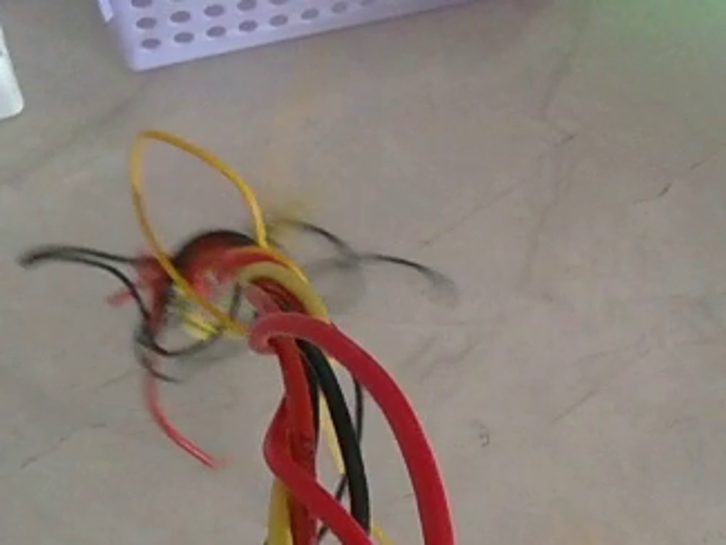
> How far is the surface at (59, 318) from me, looking through this camera?
Approx. 37.5 cm
> how far apart the surface at (304, 139) and the surface at (59, 318)
Approx. 13.5 cm
> Depth-wise, which is further back, the surface at (304, 139) or the surface at (81, 541)?
The surface at (304, 139)
> Measure the straight-line distance from the surface at (119, 184) to the surface at (436, 83).
Approx. 15.9 cm
> How far away does the surface at (220, 5) sit from the point where this was shot?
Approx. 39.3 cm
